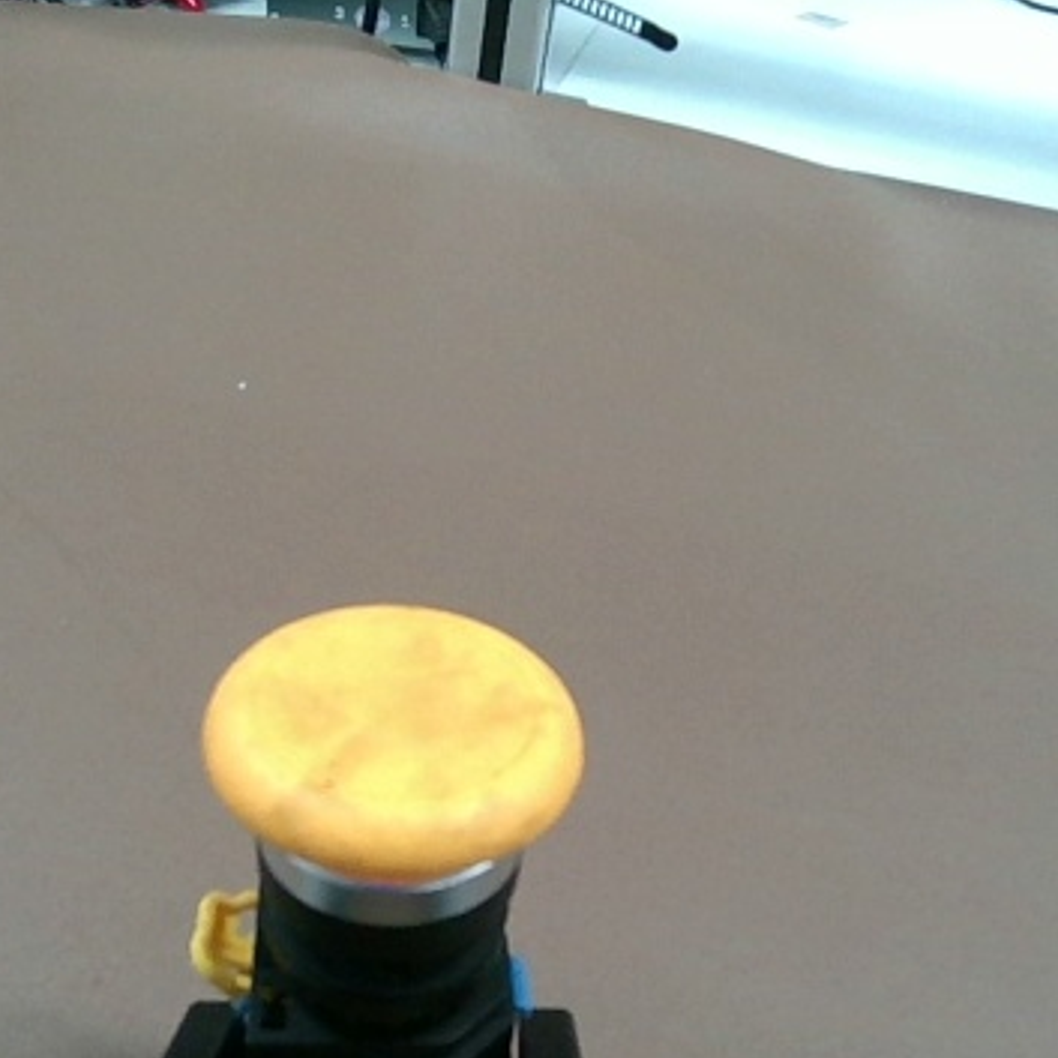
Prompt: Tell me how far into the scene the round orange-yellow cap sits, measured from the camera.
Response: 4.4 inches

Prompt: Do you know how wide the round orange-yellow cap is?
Response: 1.5 inches

